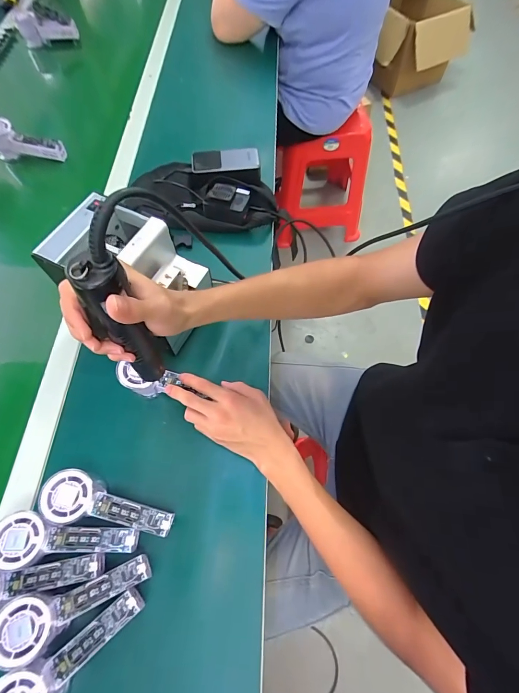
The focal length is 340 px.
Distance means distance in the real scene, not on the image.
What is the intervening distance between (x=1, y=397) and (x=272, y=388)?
468 mm

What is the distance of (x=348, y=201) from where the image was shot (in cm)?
149.9

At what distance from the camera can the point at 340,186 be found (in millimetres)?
1857

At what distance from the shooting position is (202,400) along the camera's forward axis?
1.404ft

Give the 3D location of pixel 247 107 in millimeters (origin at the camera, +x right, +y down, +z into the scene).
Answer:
(-39, -815, 1170)

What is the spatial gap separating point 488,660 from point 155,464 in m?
0.38

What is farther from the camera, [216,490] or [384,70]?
[384,70]

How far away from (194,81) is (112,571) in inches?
51.05

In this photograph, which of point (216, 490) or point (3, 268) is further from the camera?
point (3, 268)

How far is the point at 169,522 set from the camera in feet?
1.30

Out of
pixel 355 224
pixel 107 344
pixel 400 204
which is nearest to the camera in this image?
pixel 107 344

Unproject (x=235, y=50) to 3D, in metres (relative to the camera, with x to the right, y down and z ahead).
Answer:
(-0.070, -0.863, 1.001)

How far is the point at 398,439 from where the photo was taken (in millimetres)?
341

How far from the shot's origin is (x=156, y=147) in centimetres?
128.7

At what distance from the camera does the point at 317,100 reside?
3.508ft

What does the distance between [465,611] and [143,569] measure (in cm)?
32.0

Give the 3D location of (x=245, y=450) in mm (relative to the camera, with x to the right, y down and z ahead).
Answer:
(-18, 136, 435)

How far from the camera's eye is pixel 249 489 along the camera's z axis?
0.47 meters

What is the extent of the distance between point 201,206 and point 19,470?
52.4 centimetres

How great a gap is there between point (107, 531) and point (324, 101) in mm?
1256

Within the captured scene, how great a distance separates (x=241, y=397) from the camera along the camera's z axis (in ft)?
1.45

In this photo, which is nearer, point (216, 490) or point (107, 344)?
point (107, 344)

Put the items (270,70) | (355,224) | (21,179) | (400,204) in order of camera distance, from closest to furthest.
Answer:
(21,179) → (270,70) → (355,224) → (400,204)
